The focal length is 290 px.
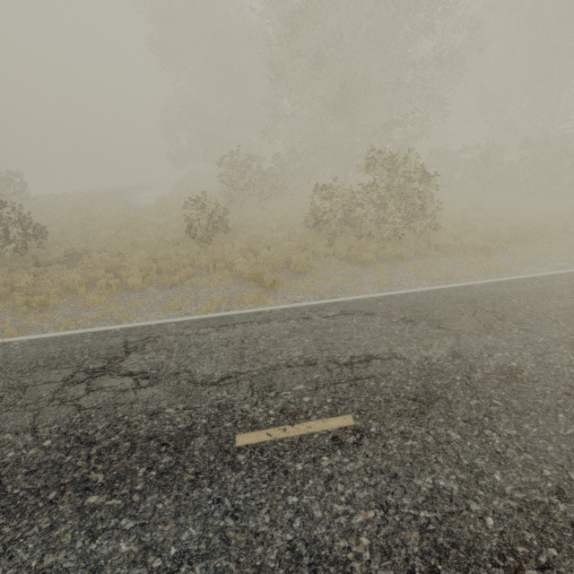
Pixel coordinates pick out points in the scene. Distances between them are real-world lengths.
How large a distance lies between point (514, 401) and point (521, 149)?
63.2 feet

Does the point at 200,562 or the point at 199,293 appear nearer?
the point at 200,562

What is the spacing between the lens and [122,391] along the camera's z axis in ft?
16.5

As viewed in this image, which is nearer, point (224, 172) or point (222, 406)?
point (222, 406)

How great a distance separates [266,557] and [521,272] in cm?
1024

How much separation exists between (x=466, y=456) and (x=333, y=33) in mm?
19614

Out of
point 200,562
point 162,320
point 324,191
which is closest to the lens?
point 200,562

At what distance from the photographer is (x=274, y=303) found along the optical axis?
25.8 ft

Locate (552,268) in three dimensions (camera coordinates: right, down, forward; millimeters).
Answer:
(8484, -587, 9156)

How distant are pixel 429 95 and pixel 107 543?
72.5ft

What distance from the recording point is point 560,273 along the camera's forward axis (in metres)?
8.59

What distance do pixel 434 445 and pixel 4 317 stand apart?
1060 cm

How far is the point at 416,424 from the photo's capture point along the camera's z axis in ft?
13.9

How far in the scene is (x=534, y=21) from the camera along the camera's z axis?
57.3ft

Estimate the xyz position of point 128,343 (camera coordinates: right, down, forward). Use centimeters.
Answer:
(-348, 123, 632)

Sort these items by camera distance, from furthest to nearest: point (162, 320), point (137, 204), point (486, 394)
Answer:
1. point (137, 204)
2. point (162, 320)
3. point (486, 394)

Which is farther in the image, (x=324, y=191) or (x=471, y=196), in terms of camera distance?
(x=471, y=196)

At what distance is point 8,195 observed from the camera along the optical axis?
20953 millimetres

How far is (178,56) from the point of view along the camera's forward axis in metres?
25.8

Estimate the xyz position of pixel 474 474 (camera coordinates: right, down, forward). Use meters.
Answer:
(2.37, 2.37, 3.62)

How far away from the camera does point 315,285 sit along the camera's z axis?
8.70 m
